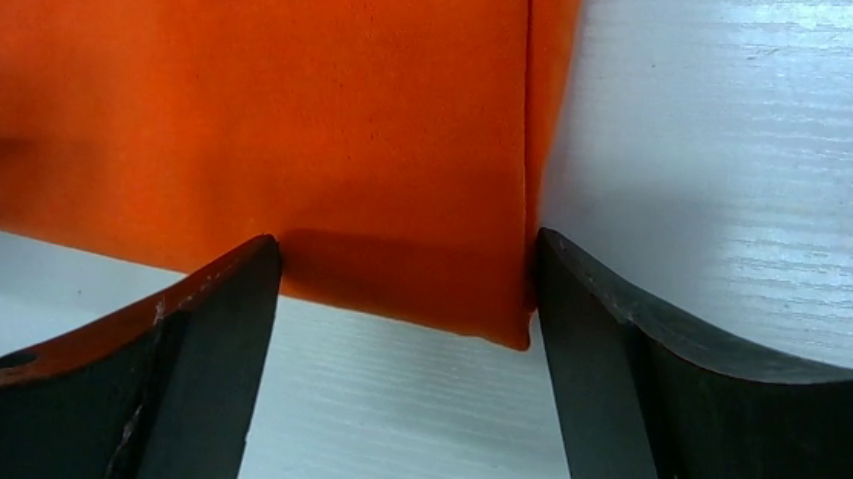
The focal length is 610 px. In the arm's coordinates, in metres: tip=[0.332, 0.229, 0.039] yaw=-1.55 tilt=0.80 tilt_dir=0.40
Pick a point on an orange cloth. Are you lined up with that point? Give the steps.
Orange cloth: pixel (229, 22)
Spot straight below the gripper: (406, 248)
Error right in the image ~ -0.043 m
Error up in the image ~ 0.057 m
Image right, in the arm's axes = (cos(yaw), sin(yaw)) = (cos(-1.55), sin(-1.55)) = (0.021, -1.000)
Image up, in the arm's axes = (-sin(yaw), cos(yaw)) = (1.000, 0.021)
Move = error right * image right + error up * image up = -0.043 * (0.021, -1.000) + 0.057 * (1.000, 0.021) = (0.056, 0.044) m
New position = tip + move = (0.332, 0.229) + (0.056, 0.044) = (0.388, 0.273) m
Length of the move = sqrt(0.056**2 + 0.044**2) = 0.071 m
Lined up (within 0.02 m)? 0.071 >= 0.02, so no
